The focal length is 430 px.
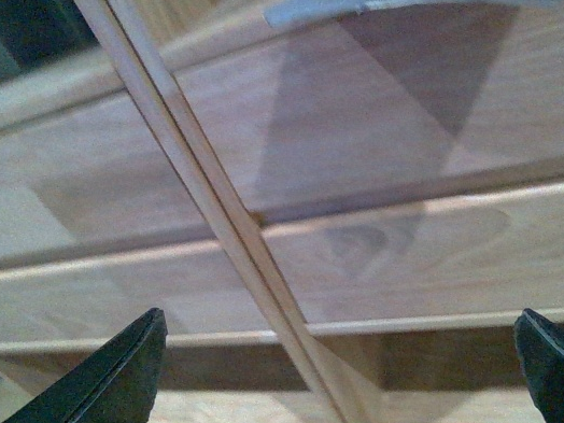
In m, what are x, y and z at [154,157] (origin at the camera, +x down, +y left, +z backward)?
(-0.045, 0.107, -0.367)

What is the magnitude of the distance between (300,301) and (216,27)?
284 mm

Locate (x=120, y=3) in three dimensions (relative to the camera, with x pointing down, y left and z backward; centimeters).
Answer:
(-13.3, 10.4, -28.4)

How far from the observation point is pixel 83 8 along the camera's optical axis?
0.931 ft

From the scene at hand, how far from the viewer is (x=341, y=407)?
569 millimetres

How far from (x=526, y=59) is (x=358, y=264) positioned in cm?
21.7

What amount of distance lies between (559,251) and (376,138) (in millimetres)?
183

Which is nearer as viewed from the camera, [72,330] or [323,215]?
[323,215]

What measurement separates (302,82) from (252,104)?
4.3 cm

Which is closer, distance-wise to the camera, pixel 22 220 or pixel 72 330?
pixel 22 220

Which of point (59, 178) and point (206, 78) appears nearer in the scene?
point (206, 78)

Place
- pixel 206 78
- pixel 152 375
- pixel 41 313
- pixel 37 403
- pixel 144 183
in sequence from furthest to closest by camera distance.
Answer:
pixel 41 313 > pixel 144 183 > pixel 206 78 > pixel 152 375 > pixel 37 403

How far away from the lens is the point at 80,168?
39.4cm

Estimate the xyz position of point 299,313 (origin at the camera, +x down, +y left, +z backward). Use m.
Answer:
(0.113, -0.020, -0.470)

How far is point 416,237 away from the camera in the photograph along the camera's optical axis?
363 mm

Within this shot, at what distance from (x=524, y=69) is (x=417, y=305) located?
0.24 metres

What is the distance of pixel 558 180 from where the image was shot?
30.6 cm

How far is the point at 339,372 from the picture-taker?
0.57 m

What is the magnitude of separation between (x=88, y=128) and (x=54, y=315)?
34.4 cm

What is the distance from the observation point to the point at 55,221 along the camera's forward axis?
45.3 cm

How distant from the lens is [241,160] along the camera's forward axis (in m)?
0.35

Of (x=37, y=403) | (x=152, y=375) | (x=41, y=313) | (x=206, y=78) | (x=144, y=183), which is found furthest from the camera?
(x=41, y=313)

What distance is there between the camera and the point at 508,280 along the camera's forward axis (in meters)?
0.37
